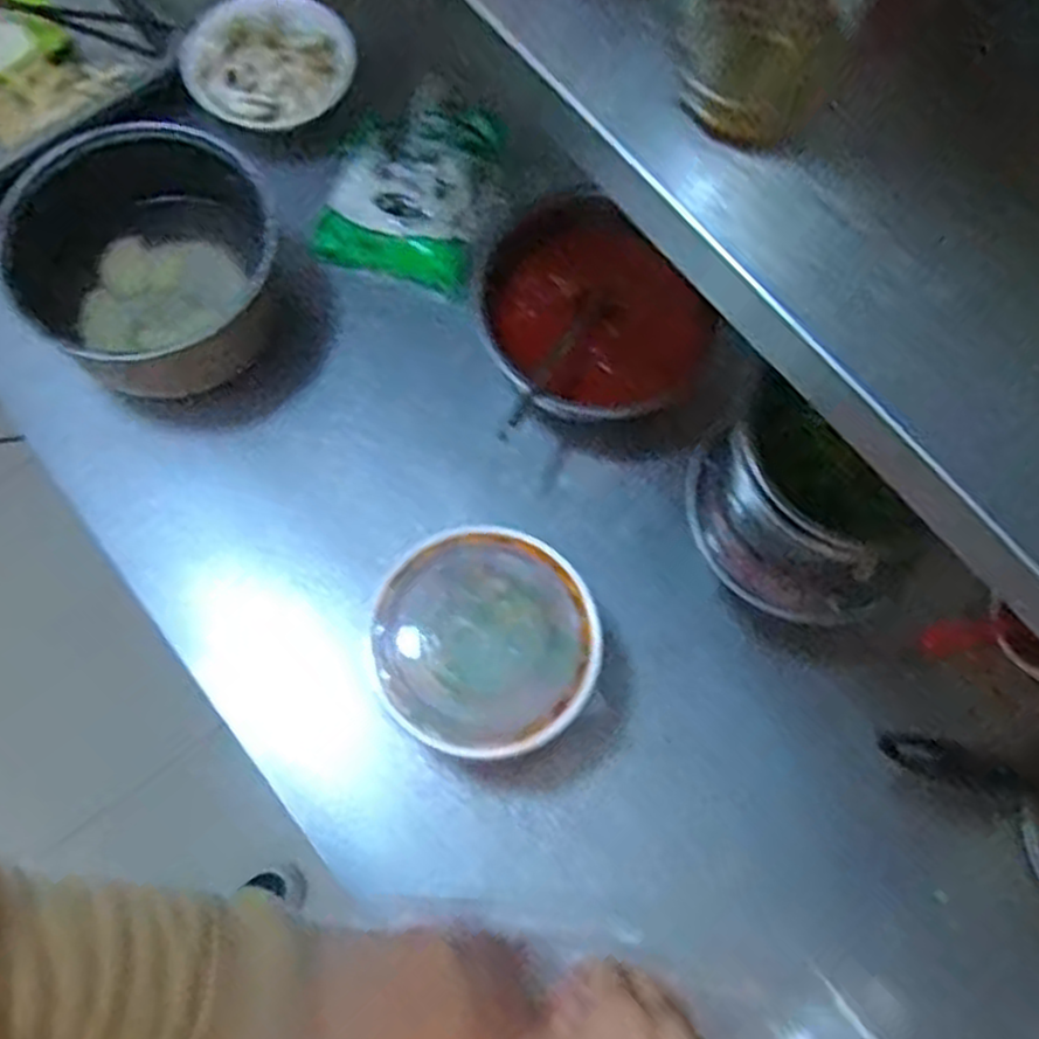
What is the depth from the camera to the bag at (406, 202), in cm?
81.7
